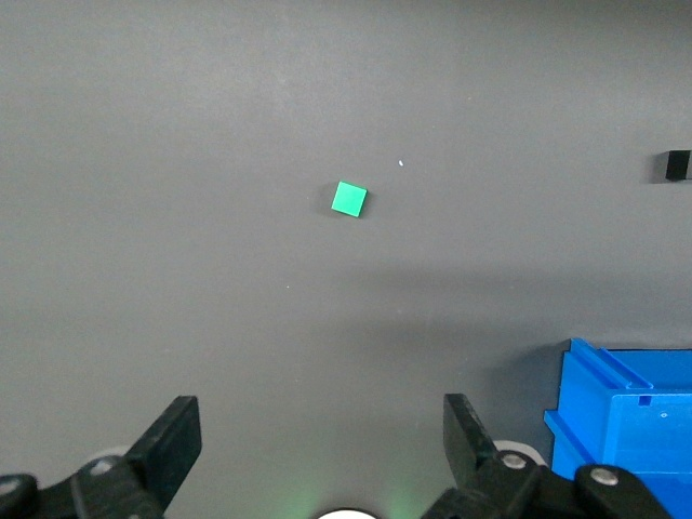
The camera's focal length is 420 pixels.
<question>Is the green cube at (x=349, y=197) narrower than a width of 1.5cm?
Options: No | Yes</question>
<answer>No</answer>
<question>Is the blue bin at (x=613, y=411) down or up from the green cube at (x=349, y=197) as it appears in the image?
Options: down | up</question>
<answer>down</answer>
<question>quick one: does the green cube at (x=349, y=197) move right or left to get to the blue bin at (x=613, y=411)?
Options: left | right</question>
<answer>right</answer>
